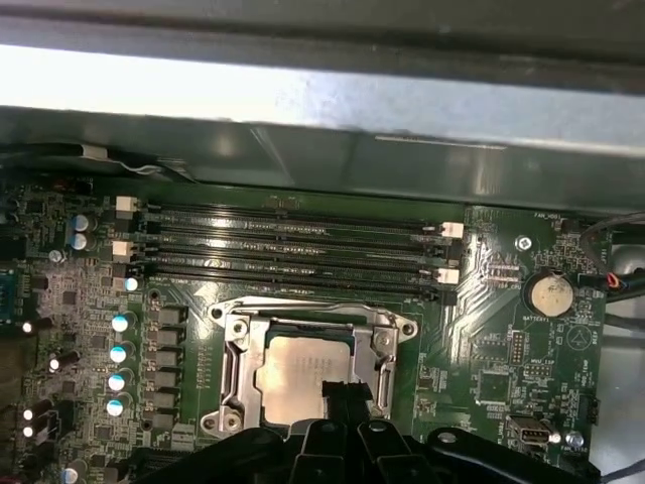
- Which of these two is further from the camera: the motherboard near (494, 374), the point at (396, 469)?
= motherboard near (494, 374)
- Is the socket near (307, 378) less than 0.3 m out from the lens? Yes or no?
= Yes.
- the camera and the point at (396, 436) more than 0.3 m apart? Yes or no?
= No.
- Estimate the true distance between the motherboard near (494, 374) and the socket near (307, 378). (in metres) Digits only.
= 0.094
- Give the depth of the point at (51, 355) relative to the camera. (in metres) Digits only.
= 0.200
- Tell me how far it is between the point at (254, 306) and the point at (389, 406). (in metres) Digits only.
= 0.083
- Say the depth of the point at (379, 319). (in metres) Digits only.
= 0.196
